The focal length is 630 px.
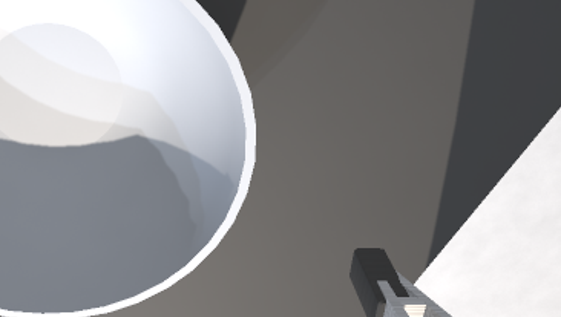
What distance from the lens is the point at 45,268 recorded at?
216 millimetres

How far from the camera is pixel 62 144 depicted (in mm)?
224

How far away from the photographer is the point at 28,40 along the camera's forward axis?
202 mm

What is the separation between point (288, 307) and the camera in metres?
0.293

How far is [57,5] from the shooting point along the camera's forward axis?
19.7cm

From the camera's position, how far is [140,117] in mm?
224
